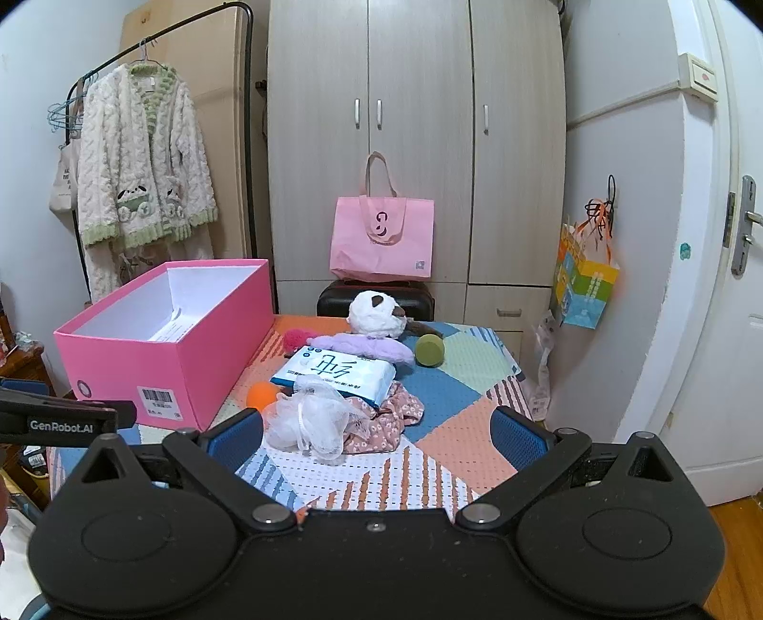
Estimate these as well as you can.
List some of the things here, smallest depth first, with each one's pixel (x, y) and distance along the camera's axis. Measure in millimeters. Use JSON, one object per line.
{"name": "orange ball", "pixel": [261, 394], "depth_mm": 351}
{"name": "pink floral cloth", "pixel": [400, 408], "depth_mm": 357}
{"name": "white tissue pack", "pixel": [370, 380], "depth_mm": 375}
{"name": "purple plush toy", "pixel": [389, 349], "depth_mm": 417}
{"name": "pink box", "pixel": [132, 290], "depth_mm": 457}
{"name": "green cylindrical object", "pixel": [429, 348], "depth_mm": 458}
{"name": "colorful gift bag", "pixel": [587, 270], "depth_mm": 775}
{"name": "white fluffy cardigan", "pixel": [144, 177], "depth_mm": 883}
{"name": "black suitcase", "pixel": [418, 304], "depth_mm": 1070}
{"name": "pink tote bag", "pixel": [374, 239], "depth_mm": 1087}

